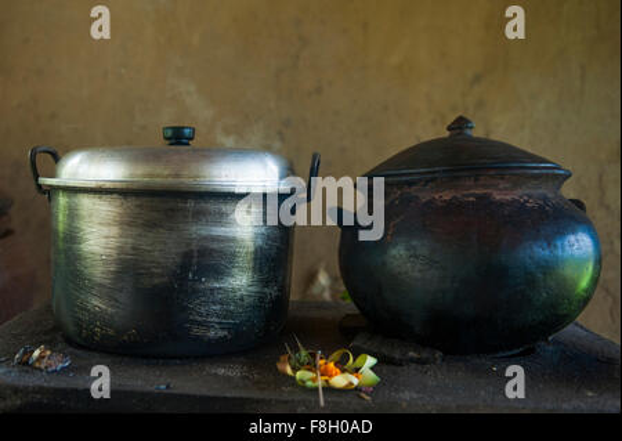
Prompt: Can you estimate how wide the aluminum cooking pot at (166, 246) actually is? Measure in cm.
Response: The span of the aluminum cooking pot at (166, 246) from edge to edge is 28.4 cm.

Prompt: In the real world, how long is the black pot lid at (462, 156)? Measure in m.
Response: The physical length of the black pot lid at (462, 156) comes to roughly 0.240 m.

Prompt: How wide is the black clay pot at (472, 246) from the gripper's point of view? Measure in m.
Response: The real width of the black clay pot at (472, 246) is roughly 0.294 m.

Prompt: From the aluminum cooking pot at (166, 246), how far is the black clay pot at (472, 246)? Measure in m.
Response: In the real scene, the aluminum cooking pot at (166, 246) and the black clay pot at (472, 246) are separated by 0.349 m, point to point.

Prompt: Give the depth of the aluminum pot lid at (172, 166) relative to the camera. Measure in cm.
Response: In this image, the depth of the aluminum pot lid at (172, 166) is roughly 80.0 cm.

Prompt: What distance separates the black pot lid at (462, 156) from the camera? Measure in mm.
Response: The black pot lid at (462, 156) is at a depth of 820 mm.

